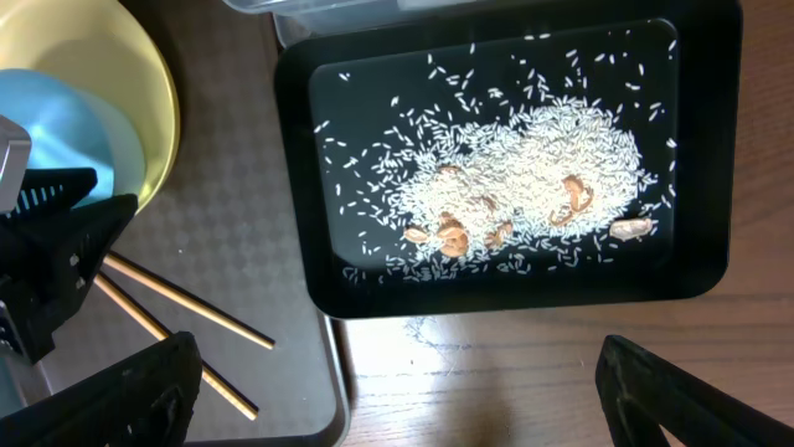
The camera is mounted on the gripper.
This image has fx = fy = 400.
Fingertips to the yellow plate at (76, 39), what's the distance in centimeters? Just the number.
35.3
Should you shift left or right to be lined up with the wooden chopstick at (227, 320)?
left
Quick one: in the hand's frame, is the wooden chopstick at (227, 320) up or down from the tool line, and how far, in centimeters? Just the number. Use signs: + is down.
14.4
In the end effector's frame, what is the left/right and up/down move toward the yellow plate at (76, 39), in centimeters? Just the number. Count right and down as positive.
[-23.7, -7.1]
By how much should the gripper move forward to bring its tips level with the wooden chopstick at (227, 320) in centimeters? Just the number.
19.8
